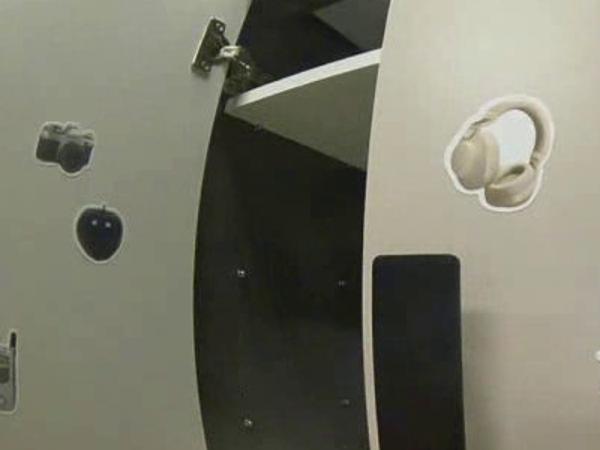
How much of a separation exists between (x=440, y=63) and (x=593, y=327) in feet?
0.574

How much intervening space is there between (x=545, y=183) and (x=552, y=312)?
0.216 ft

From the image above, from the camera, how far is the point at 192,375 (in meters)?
0.424

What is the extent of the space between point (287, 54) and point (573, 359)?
47.7cm

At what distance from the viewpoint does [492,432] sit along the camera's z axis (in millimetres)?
182

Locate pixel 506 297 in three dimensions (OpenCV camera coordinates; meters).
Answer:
(0.088, 0.036, 0.191)

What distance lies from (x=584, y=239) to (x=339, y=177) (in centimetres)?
46.8

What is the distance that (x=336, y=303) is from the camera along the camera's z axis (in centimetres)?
61.5

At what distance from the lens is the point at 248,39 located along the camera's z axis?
1.573 feet

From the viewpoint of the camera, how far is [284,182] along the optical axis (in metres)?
0.550

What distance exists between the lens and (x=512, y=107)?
0.208 metres

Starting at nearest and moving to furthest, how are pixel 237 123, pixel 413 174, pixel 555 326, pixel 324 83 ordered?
pixel 555 326
pixel 413 174
pixel 324 83
pixel 237 123

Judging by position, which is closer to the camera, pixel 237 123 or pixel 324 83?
pixel 324 83

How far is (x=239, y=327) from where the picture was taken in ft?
1.598

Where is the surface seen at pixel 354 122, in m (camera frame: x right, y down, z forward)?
(0.053, -0.121, 0.498)

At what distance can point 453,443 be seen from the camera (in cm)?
16.3

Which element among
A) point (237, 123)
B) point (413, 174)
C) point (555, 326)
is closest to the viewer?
point (555, 326)

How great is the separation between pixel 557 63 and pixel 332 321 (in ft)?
1.563

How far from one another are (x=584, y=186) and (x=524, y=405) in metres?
0.114

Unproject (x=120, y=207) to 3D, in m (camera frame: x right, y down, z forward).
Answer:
(-0.154, -0.016, 0.380)

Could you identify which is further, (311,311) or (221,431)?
(311,311)

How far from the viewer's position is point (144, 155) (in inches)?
15.66
